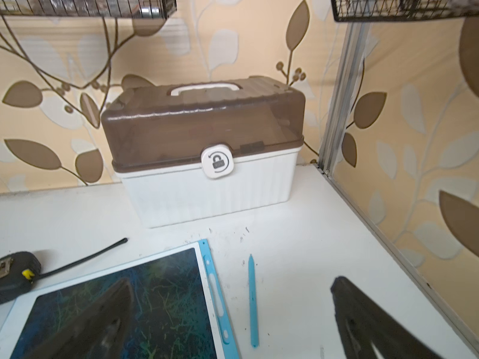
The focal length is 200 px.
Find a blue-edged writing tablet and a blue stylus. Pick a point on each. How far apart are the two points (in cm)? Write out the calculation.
Blue-edged writing tablet: pixel (174, 295), depth ≈ 28.7 cm
Blue stylus: pixel (252, 298), depth ≈ 27.8 cm
Difference across the image ≈ 11.0 cm
Depth difference = 28.7 - 27.8 = 0.9 cm
Distance = √(difference across the image² + depth difference²) = √(11.0² + 0.9²) = 11.0 cm
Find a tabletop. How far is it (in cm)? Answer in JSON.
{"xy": [296, 217], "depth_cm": 39.9}
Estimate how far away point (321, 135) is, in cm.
55.0
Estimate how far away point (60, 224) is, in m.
0.42
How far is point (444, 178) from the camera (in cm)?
30.1
